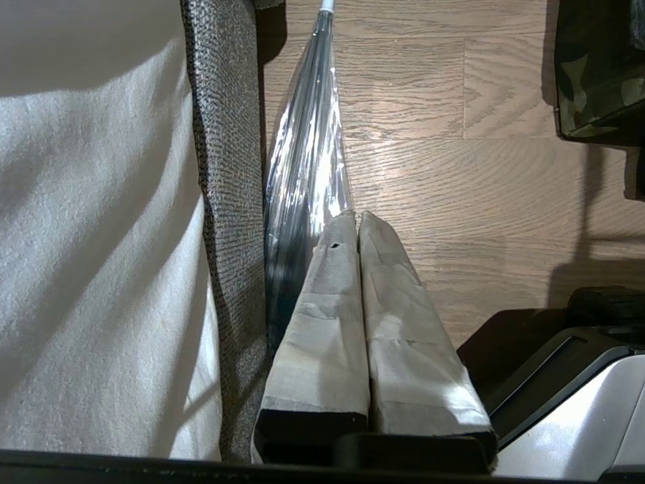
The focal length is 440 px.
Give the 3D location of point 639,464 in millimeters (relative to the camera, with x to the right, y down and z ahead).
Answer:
(302, 212, 413)

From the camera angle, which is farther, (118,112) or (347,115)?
(347,115)

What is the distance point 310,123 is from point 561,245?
1.262 ft

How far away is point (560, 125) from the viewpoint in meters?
0.584

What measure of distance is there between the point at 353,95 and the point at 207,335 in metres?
0.430

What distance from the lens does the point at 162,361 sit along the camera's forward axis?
0.687 feet

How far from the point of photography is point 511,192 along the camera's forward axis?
1.972 ft

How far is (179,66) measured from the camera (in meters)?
0.243

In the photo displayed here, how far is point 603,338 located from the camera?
41.6cm

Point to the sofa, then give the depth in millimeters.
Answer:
(223, 168), 316 millimeters

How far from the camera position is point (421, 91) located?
0.587 m

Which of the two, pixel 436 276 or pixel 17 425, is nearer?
pixel 17 425

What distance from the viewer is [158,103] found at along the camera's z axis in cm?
21.0

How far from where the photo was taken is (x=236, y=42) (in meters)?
0.361

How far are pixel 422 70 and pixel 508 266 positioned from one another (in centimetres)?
29.4

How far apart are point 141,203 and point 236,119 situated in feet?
0.603

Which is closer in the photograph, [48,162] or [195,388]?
[48,162]

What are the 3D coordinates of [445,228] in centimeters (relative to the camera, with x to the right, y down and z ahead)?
(17.2, -1.8, 61.4)

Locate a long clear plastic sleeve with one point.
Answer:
[308,154]
